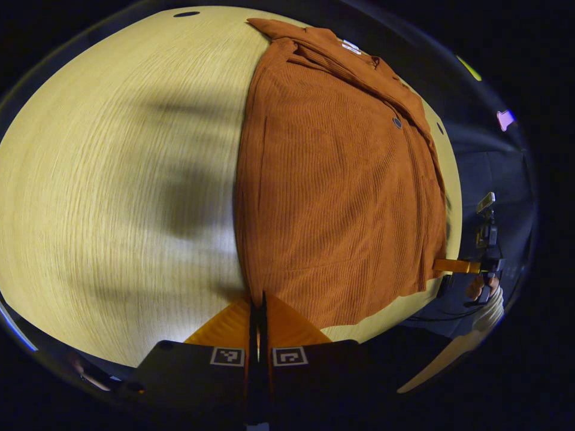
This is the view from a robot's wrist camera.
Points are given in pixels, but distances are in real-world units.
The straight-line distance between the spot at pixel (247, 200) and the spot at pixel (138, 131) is 4.3 in.
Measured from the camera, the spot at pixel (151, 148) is 4.2 in away.
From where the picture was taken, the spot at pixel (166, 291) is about 4.3 in away.
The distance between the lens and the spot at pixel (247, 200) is 5.3 in.
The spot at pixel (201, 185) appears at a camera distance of 5.0 in.
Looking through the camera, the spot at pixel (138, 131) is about 3.9 in away.
